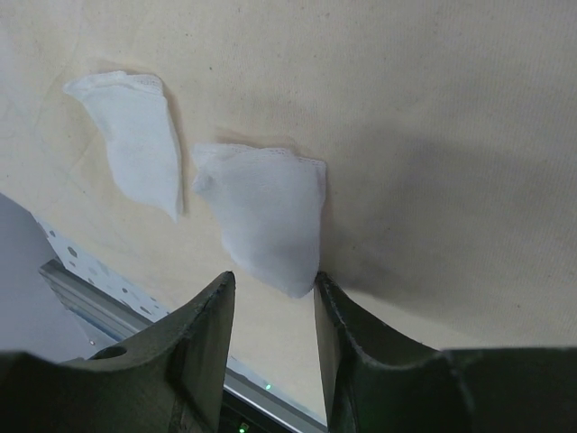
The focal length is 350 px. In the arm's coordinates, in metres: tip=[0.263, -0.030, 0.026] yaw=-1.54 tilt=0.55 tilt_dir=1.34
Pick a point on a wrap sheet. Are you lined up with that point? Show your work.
Wrap sheet: pixel (435, 105)
Spot straight below the gripper: (275, 276)
Offset right in the picture ≈ 0.042 m
Offset up in the picture ≈ 0.080 m
Picture right, in the arm's axes = (cos(yaw), sin(yaw)) = (cos(-1.54), sin(-1.54)) = (0.031, -1.000)
Picture up, in the arm's axes = (-sin(yaw), cos(yaw)) = (1.000, 0.031)
Move = offset right × picture right + offset up × picture up = 0.042 × (0.031, -1.000) + 0.080 × (1.000, 0.031) = (0.081, -0.040) m
Target = tip + move = (0.263, -0.030) + (0.081, -0.040) = (0.344, -0.070) m
Distance to move = √(0.081² + (-0.040)²) = 0.090 m
Lined up (within 0.02 m)? 0.090 ≥ 0.02, so no
